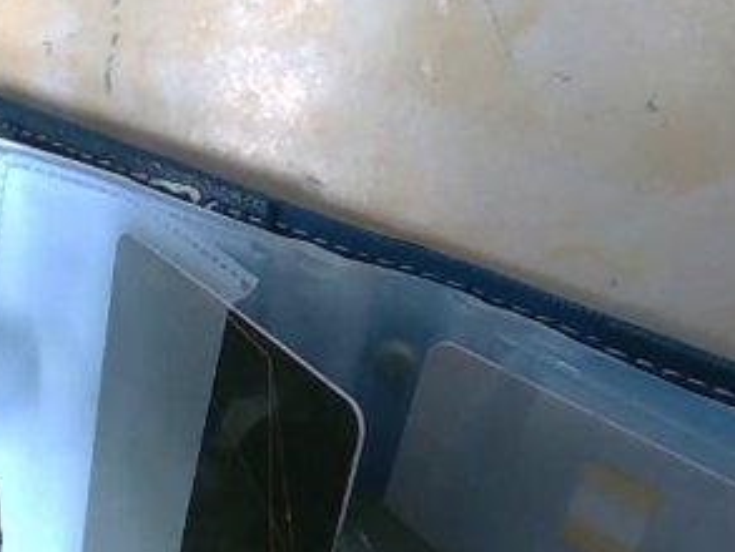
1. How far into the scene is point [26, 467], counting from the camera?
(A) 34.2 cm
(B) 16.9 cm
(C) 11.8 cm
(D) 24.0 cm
(B) 16.9 cm
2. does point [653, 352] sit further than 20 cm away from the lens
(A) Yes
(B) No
(B) No
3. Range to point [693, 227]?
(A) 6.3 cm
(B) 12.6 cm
(B) 12.6 cm
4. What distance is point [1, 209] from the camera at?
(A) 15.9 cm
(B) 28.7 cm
(A) 15.9 cm
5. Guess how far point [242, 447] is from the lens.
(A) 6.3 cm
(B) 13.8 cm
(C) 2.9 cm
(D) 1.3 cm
(B) 13.8 cm
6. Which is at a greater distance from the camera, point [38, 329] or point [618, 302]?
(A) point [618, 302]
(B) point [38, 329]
(B) point [38, 329]
